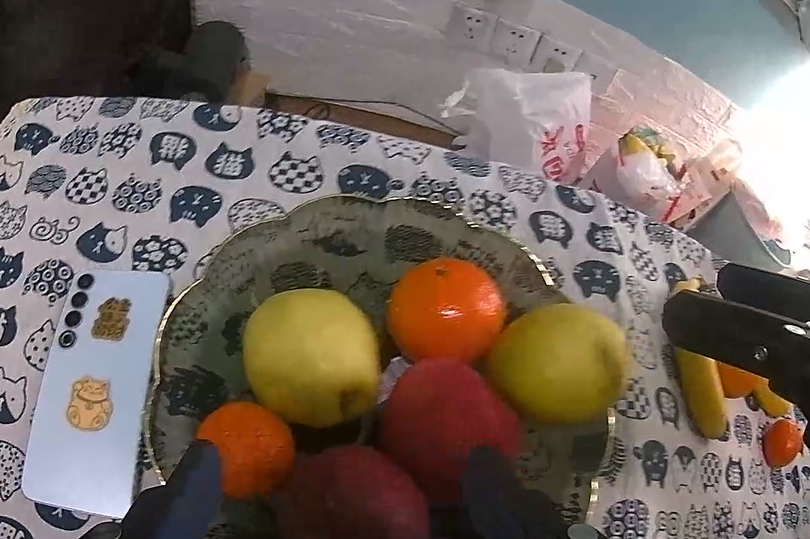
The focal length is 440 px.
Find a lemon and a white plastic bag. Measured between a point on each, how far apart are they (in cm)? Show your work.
Lemon: pixel (311, 351), depth ≈ 20.3 cm
White plastic bag: pixel (524, 120), depth ≈ 61.5 cm
Difference in the image plane ≈ 47.9 cm
Depth difference = 61.5 − 20.3 = 41.2 cm
Distance = √(difference in the image plane² + depth difference²) = √(47.9² + 41.2²) = 63.2 cm
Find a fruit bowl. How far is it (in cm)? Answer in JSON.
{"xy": [354, 245], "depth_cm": 29.9}
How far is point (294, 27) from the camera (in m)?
0.695
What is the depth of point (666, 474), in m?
0.235
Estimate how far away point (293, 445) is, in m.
0.209
